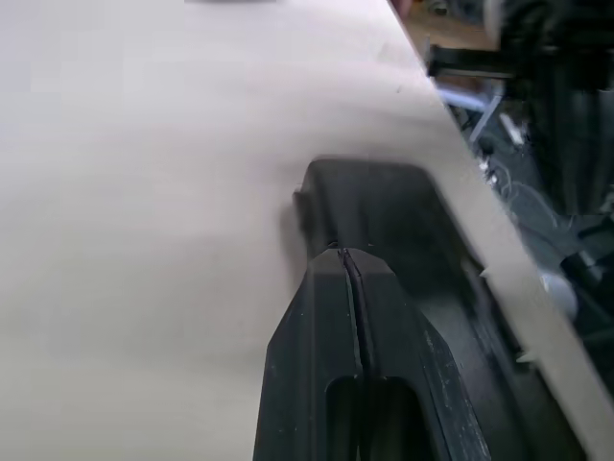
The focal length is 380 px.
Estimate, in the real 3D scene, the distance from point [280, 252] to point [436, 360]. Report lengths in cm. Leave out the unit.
12.0
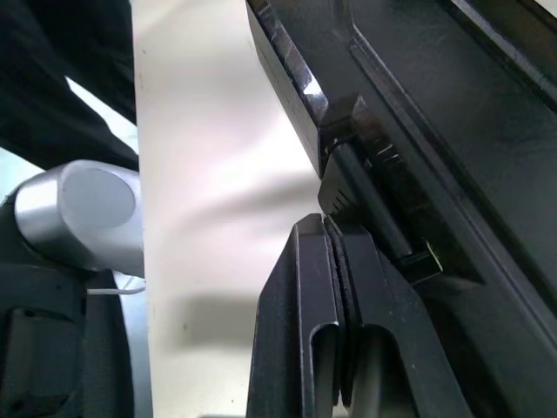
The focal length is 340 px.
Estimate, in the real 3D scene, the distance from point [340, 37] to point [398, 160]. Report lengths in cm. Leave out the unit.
4.4
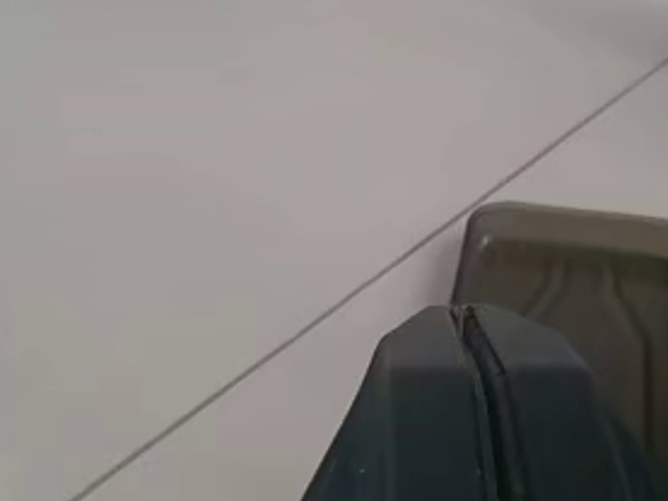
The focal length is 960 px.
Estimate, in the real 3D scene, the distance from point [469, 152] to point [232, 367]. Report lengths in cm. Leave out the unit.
13.3
